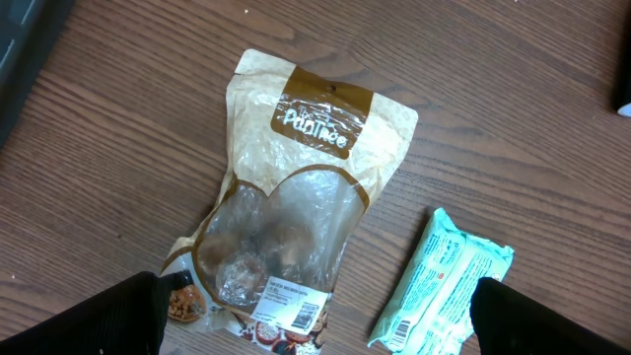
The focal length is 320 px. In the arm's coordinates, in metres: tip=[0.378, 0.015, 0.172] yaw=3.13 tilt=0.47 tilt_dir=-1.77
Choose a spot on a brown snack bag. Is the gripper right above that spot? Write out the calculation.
Brown snack bag: pixel (320, 133)
Going straight down, the gripper lands at: (297, 223)
Error right in the picture ≈ 0.018 m
Error up in the picture ≈ 0.069 m
Picture right, in the arm's axes = (cos(yaw), sin(yaw)) = (cos(3.13), sin(3.13)) = (-1.000, 0.012)
Picture up, in the arm's axes = (-sin(yaw), cos(yaw)) = (-0.012, -1.000)
Move = error right × picture right + error up × picture up = 0.018 × (-1.000, 0.012) + 0.069 × (-0.012, -1.000) = (-0.019, -0.069) m
Goal = tip + move = (0.378, 0.015) + (-0.019, -0.069) = (0.359, -0.054) m
Distance to move = √((-0.019)² + (-0.069)²) = 0.072 m
Lined up (within 0.02 m)? 0.072 ≥ 0.02, so no
